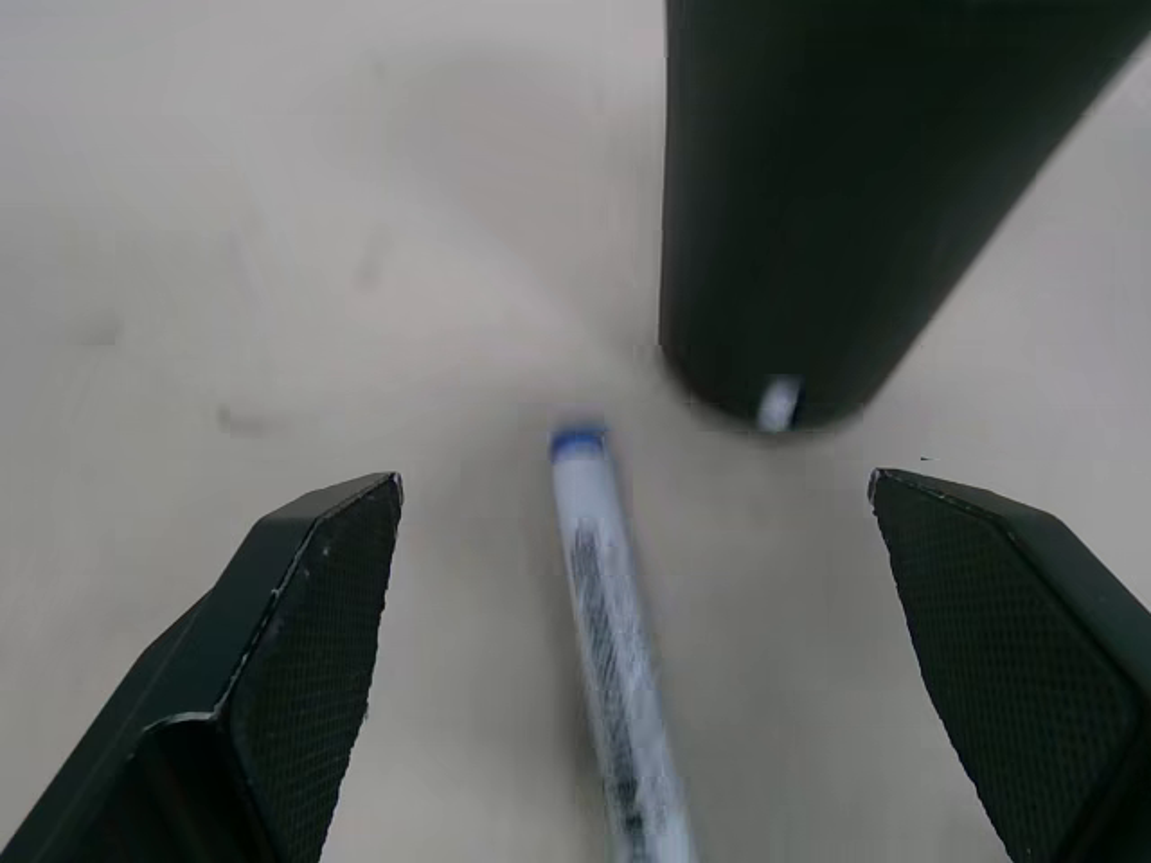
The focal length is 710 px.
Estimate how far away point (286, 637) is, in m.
0.065
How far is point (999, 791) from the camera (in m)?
0.073
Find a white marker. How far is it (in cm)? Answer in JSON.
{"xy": [641, 782], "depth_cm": 12.3}
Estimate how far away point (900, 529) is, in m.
0.096
